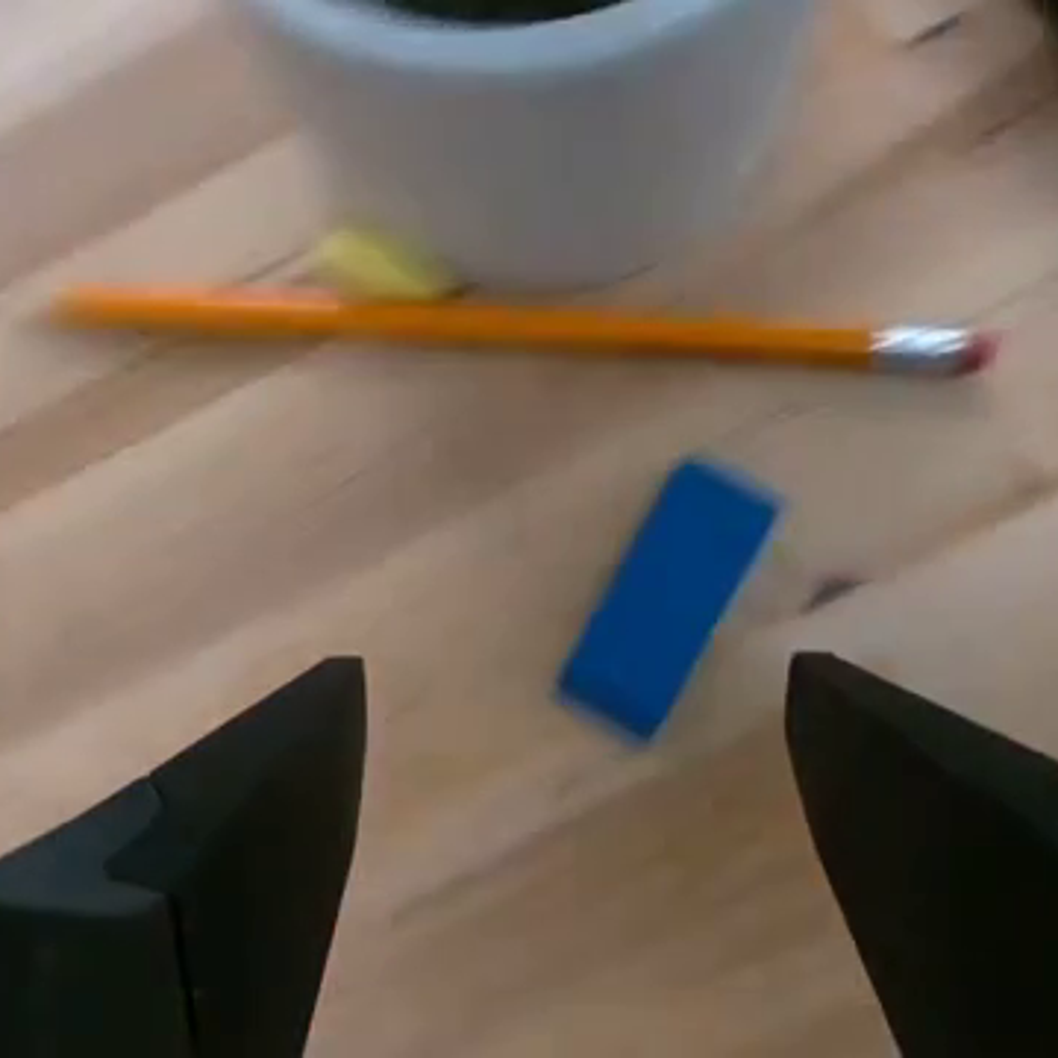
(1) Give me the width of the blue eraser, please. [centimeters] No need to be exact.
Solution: Approximately 2 cm.
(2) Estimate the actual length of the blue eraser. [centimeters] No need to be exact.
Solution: around 5 cm
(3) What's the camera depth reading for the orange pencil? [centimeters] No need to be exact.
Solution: 17 cm.
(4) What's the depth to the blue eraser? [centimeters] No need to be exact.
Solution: Its depth is about 17 cm.
